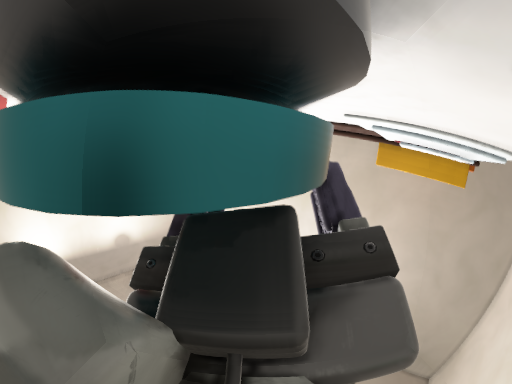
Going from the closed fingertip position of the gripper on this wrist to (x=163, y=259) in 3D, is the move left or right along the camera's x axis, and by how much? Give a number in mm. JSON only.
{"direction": "left", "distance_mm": 41}

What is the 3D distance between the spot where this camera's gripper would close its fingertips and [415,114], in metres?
0.25

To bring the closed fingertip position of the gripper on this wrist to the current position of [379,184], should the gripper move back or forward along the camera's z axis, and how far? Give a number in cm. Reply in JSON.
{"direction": "forward", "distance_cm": 117.7}

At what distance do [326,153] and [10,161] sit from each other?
0.07 m

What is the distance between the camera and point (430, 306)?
1126 millimetres

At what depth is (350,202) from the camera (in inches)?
3.67

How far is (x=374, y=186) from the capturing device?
1359mm

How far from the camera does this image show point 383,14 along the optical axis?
61mm

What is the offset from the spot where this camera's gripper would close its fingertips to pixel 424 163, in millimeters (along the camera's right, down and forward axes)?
(645, -90, 523)

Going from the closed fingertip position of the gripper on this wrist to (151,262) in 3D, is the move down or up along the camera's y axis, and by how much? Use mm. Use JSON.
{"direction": "down", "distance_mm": 47}

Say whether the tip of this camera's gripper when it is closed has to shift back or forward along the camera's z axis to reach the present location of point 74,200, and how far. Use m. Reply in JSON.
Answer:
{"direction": "back", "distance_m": 0.131}

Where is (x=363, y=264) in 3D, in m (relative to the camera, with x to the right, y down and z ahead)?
(0.033, 0.022, 0.060)

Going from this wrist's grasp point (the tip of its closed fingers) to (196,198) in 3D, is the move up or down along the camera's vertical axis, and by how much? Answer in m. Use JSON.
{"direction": "down", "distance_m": 0.022}

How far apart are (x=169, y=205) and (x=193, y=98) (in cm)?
1.6

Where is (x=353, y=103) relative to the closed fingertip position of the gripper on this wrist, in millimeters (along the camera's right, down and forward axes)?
(138, -110, 130)

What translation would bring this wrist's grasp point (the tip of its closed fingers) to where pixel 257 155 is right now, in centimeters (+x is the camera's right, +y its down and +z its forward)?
(-0.6, 1.4, -12.0)

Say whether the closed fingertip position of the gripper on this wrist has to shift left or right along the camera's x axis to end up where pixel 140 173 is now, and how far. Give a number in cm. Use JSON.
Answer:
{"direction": "left", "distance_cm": 2.2}

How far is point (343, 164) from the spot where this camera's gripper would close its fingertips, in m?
1.47

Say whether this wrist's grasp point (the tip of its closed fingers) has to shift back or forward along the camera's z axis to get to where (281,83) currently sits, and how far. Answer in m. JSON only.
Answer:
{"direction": "back", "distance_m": 0.106}

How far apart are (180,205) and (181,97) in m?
0.02
